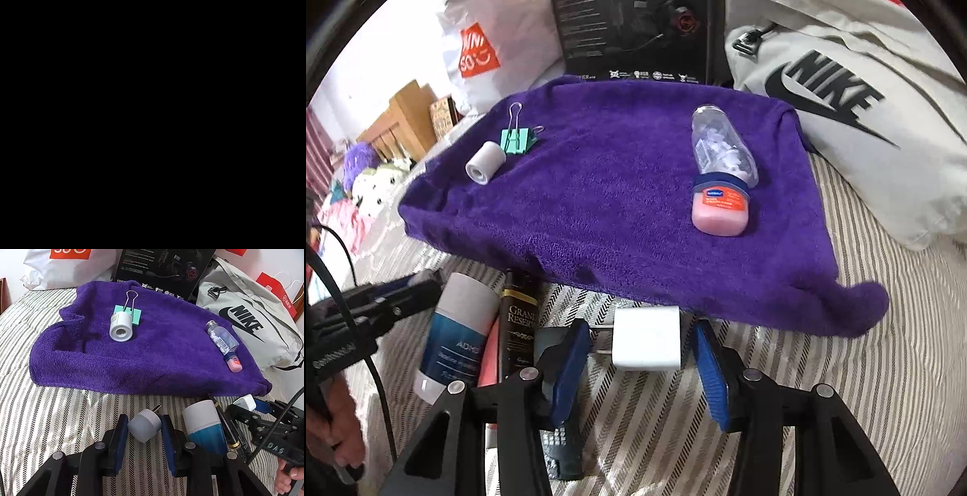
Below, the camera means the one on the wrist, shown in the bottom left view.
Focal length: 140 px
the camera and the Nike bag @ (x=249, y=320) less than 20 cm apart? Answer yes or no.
no
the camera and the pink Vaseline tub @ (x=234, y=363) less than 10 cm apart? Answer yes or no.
no
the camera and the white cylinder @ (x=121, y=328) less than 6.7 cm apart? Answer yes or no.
no
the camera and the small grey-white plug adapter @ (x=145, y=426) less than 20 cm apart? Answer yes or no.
yes
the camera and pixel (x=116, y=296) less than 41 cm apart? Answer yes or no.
yes
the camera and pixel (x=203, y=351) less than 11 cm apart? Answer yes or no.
no
